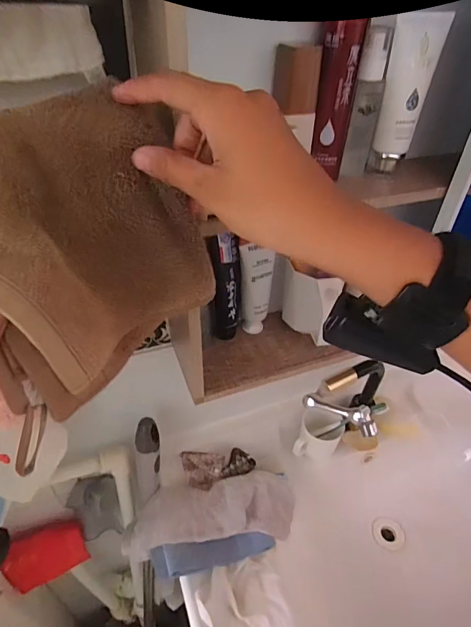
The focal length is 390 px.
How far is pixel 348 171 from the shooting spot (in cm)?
43.4

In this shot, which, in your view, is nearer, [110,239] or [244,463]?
[110,239]

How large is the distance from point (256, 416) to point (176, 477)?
0.575 feet

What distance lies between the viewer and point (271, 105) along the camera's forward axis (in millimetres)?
209

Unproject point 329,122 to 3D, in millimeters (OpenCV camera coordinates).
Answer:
(93, -189, 383)

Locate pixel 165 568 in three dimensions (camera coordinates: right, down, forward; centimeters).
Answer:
(-10.2, 37.2, 56.2)

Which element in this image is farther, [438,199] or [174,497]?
[174,497]

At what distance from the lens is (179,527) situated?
57.6 cm

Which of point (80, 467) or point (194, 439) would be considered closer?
point (80, 467)

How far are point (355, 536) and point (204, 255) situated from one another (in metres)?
0.583

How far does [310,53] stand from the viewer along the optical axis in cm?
35.0

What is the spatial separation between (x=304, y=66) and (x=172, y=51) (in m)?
0.172

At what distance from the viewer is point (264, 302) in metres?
0.504

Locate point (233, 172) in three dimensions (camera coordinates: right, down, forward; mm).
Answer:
(-1, -75, 205)

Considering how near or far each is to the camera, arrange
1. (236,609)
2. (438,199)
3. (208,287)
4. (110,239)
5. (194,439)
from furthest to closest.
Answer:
1. (194,439)
2. (236,609)
3. (438,199)
4. (208,287)
5. (110,239)

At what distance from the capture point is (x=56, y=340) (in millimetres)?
225

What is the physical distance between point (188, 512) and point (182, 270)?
0.459m

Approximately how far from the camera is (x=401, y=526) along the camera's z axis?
76.4cm

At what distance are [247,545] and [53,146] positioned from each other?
608 mm

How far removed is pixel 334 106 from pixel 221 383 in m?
0.323

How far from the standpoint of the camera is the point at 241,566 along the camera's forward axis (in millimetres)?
593

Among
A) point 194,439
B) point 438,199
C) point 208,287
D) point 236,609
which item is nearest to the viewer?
point 208,287

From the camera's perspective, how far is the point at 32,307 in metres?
0.207
